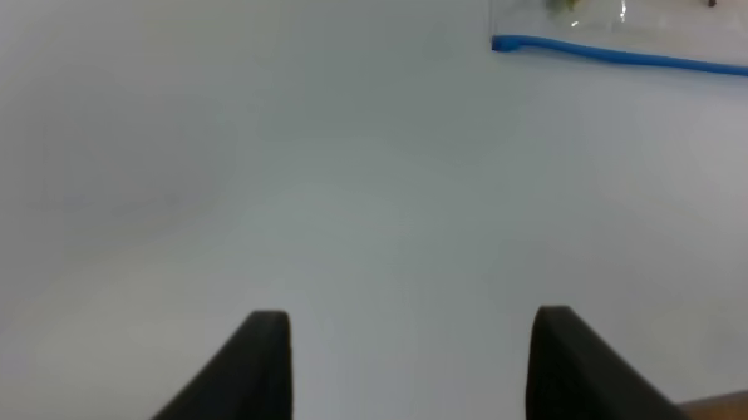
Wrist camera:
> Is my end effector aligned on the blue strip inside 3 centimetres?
No.
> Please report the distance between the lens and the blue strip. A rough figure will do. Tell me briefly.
The depth is 45 centimetres.
